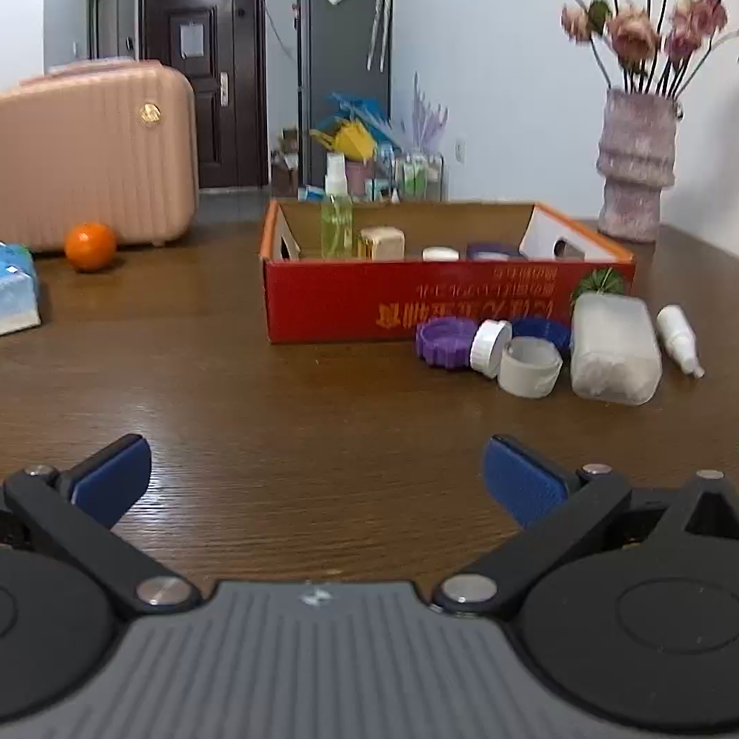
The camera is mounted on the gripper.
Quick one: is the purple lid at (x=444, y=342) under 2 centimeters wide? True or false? false
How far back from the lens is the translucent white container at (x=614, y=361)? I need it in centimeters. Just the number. 31.9
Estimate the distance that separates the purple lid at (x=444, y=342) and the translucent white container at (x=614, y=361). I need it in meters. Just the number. 0.128
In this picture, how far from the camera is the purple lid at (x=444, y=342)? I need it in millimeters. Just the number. 382
